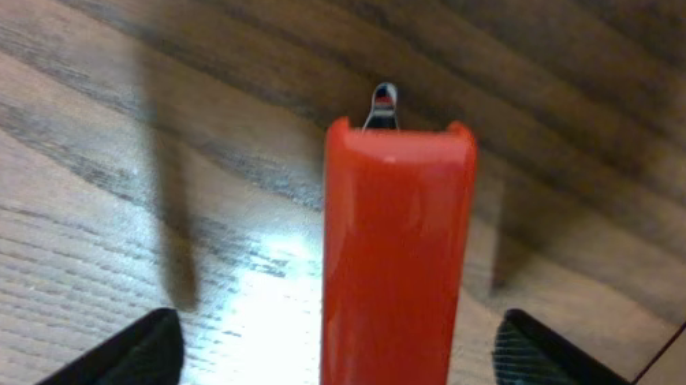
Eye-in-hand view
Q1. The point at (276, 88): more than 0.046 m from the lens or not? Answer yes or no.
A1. yes

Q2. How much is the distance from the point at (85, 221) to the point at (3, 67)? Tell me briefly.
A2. approx 0.033 m

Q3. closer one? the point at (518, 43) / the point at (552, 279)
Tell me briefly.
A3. The point at (518, 43) is closer.

